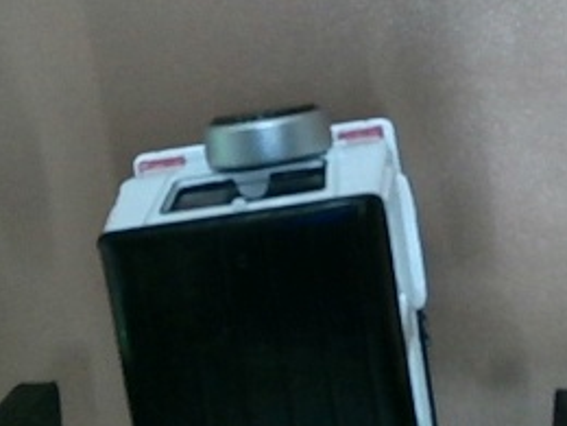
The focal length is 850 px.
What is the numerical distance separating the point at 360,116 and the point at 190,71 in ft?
0.117

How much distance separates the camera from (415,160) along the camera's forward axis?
0.171m

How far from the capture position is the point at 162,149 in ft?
0.573

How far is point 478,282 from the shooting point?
17.6 centimetres

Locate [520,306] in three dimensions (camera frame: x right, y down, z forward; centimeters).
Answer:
(5.0, 2.0, 17.7)

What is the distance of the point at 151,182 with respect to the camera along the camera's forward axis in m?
0.148

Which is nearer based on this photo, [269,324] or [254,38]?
[269,324]

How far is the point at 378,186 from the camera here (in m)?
0.126

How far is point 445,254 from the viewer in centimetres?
17.5

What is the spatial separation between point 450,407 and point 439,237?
0.037 m

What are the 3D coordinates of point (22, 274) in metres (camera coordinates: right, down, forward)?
(-0.053, 0.012, 0.183)

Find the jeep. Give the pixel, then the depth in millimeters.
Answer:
[269,385], 129 millimeters

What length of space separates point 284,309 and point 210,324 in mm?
11

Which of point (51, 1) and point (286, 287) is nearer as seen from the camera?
point (286, 287)

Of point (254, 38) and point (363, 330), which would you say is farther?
point (254, 38)

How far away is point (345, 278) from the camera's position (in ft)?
0.409

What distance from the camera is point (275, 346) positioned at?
0.128m

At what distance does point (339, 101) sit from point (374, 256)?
55mm
